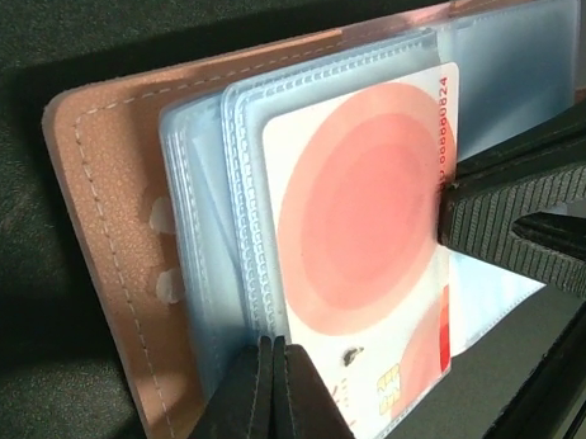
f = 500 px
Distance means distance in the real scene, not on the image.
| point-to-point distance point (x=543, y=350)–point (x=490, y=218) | 13.6 centimetres |
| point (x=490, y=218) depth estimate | 11.7 centimetres |
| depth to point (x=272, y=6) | 9.9 centimetres |
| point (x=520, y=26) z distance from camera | 12.6 centimetres |
